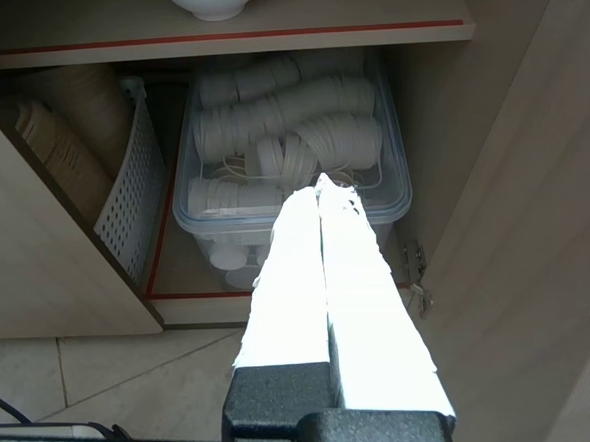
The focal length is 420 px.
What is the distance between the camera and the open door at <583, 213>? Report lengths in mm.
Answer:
approx. 267 mm
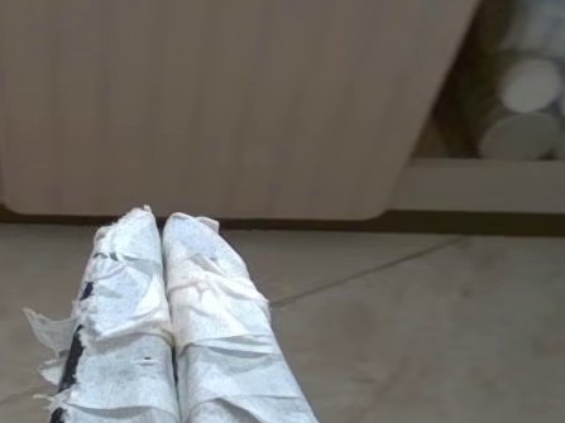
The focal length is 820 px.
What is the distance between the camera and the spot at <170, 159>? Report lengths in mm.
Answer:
approx. 848 mm
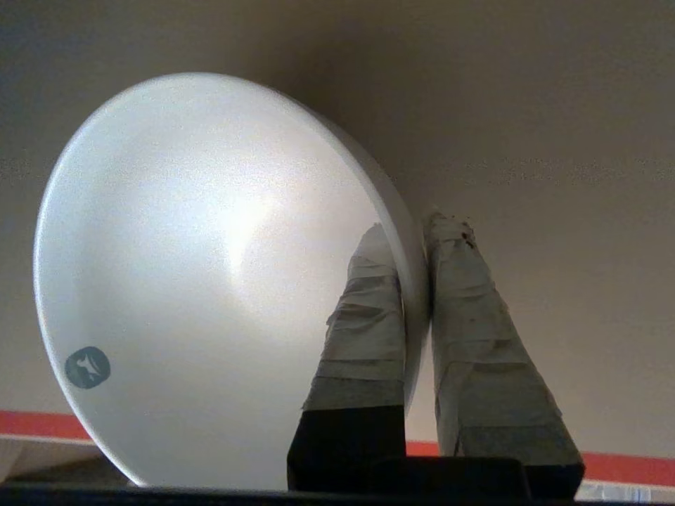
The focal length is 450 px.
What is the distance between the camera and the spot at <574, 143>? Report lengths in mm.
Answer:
approx. 190 mm
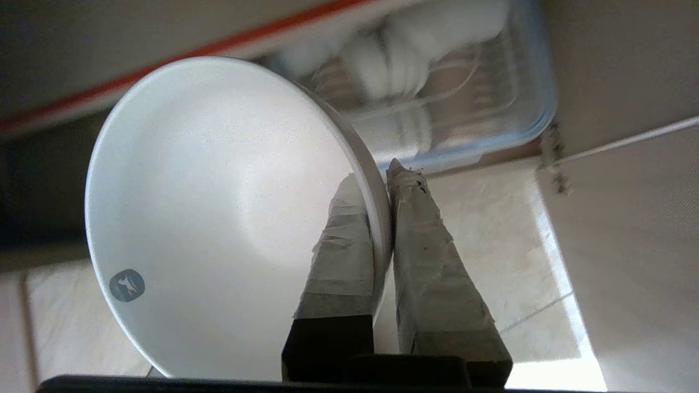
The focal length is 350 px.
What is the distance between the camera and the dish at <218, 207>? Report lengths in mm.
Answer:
approx. 162 mm
